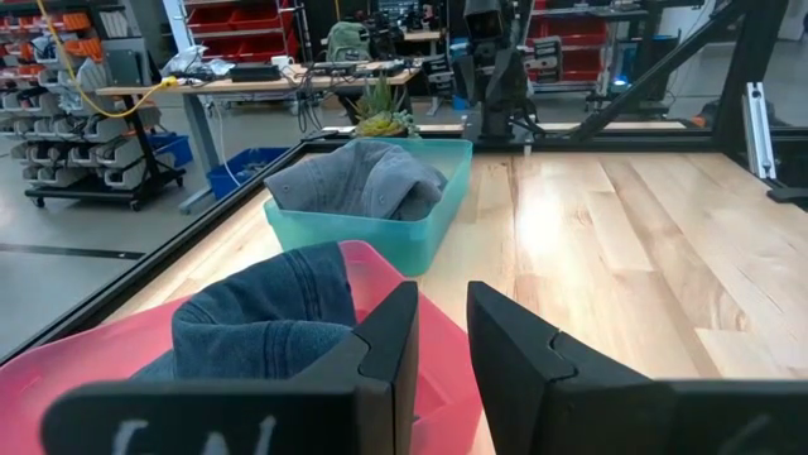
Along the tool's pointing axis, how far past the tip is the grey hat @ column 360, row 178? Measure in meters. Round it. Approx. 0.36m.
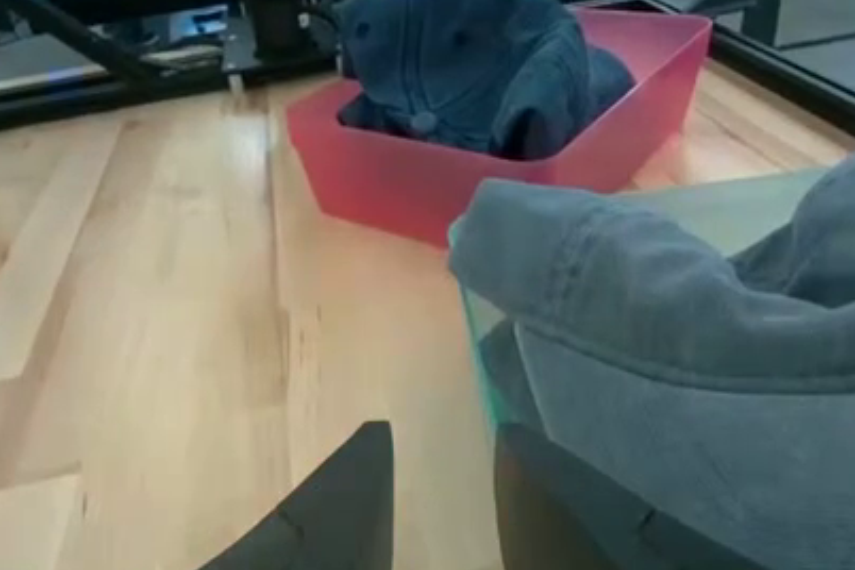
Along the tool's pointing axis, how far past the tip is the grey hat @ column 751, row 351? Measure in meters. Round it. Approx. 0.07m.
